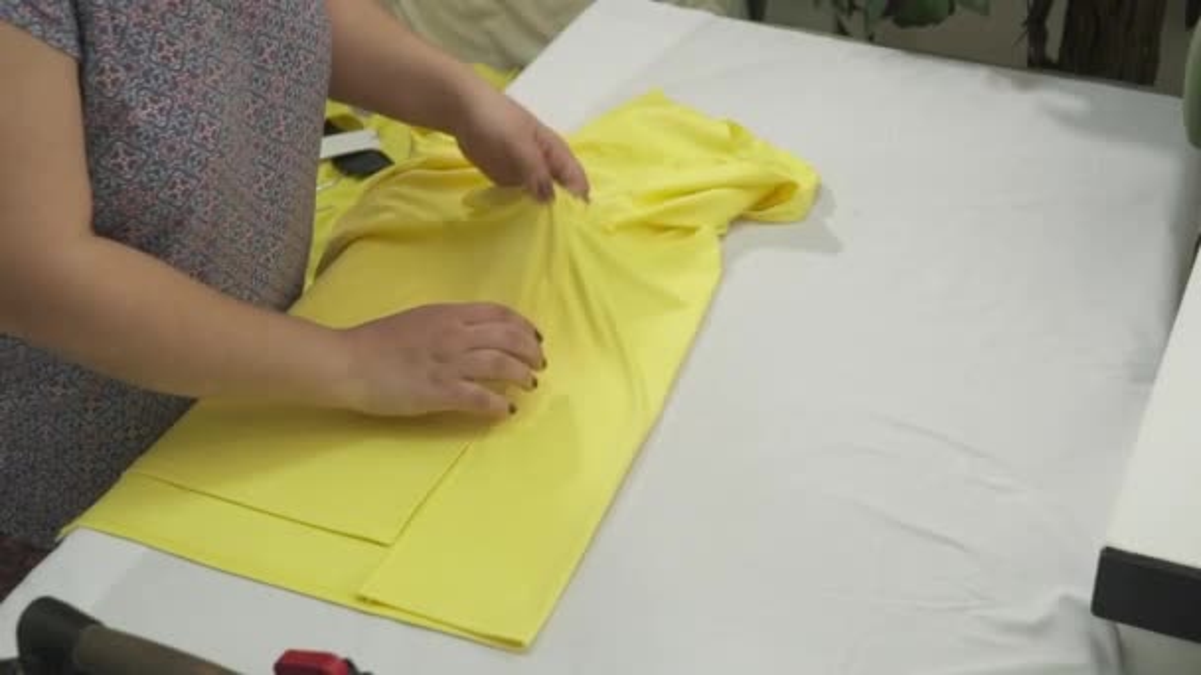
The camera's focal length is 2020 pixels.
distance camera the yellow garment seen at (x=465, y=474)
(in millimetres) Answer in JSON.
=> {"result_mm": 1656}
